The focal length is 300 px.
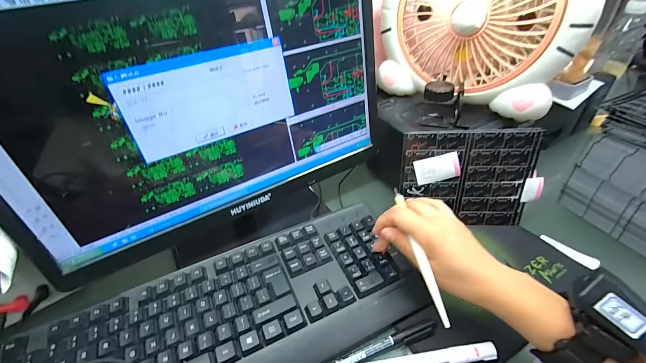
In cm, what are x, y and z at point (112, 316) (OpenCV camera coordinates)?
(-22.8, 14.6, 32.4)

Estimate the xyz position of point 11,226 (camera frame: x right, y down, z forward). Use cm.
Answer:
(-29.4, 4.3, 28.3)

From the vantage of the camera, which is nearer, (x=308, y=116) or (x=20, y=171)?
(x=20, y=171)

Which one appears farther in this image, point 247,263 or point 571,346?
point 247,263

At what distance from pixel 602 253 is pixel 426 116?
12.66 inches

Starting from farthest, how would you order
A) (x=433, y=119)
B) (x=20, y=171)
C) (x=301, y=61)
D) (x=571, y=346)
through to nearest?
(x=433, y=119), (x=301, y=61), (x=20, y=171), (x=571, y=346)

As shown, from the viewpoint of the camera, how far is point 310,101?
390mm

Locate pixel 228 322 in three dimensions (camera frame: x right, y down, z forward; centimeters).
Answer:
(-10.0, 15.0, 31.8)

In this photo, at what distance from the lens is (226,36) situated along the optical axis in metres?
0.311

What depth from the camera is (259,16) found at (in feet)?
1.045

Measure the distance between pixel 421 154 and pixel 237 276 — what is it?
0.919ft

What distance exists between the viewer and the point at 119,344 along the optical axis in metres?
0.303

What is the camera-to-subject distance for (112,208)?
1.982 feet

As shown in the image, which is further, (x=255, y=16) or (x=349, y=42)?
(x=349, y=42)

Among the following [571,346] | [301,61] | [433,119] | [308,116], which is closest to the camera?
[571,346]

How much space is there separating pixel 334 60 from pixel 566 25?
271mm

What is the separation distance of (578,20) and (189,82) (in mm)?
444

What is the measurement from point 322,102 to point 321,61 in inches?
1.95

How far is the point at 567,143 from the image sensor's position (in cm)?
61.2

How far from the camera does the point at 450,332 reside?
0.325 metres

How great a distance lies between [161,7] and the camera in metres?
0.273

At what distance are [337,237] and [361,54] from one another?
9.59 inches

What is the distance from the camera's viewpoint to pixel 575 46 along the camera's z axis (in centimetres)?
35.9
